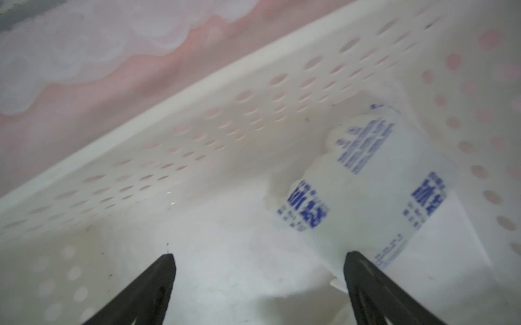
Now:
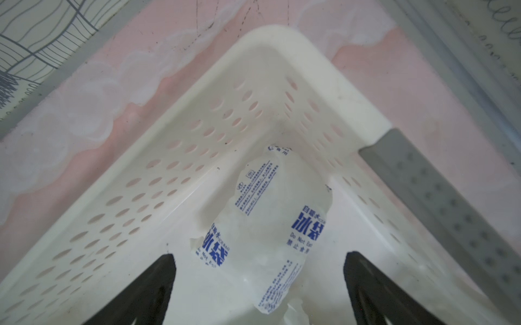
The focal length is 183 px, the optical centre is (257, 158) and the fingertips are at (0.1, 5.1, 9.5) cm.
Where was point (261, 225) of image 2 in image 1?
[375, 187]
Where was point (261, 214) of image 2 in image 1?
[375, 174]
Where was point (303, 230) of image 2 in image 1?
[423, 201]
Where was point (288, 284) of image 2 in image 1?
[389, 263]
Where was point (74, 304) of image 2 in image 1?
[94, 224]
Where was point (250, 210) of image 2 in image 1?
[360, 169]
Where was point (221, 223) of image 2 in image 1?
[317, 180]
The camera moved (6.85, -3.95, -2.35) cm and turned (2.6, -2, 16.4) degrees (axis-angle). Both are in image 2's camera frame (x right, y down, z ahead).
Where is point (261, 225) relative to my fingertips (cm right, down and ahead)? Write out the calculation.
Same point in image 1: (375, 187)
Lens distortion: small
With the camera's turn undone = (375, 187) rotated by (-2.6, 2, -16.4) degrees = (389, 160)
Parallax in x = 389 - 261 = 128 px
Pixels from centre = 389 - 257 = 132 px
Depth = (focal length × move right - pixels from centre × move ahead) / parallax = (183 × 6.85 - 132 × (-2.35)) / 128 = (1253.55 - (-310.2)) / 128 = 1563.75 / 128 = 12.2 cm
Right of the camera ≈ 0.3 cm
Down from the camera ≈ 4.2 cm
From the fingertips = (right, down, depth) - fingertips = (0.3, 4.2, 12.2) - (0.1, 5.1, 9.5) = (0.2, -0.9, 2.7) cm
Would closing now pinch that exact spot? no
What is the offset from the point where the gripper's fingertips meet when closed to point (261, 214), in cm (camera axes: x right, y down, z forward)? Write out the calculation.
Same point in image 1: (375, 174)
Lens distortion: small
With the camera's turn undone = (375, 174) rotated by (-2.6, 2, -16.4) degrees = (385, 147)
Parallax in x = 385 - 261 = 124 px
Pixels from centre = 385 - 257 = 128 px
Depth = (focal length × move right - pixels from centre × move ahead) / parallax = (183 × 6.85 - 128 × (-2.35)) / 124 = (1253.55 - (-300.8)) / 124 = 1554.35 / 124 = 12.5 cm
Right of the camera ≈ 0.3 cm
Down from the camera ≈ 3.5 cm
From the fingertips = (right, down, depth) - fingertips = (0.3, 3.5, 12.5) - (0.1, 5.1, 9.5) = (0.2, -1.6, 3.0) cm
Would closing now pinch that exact spot? no
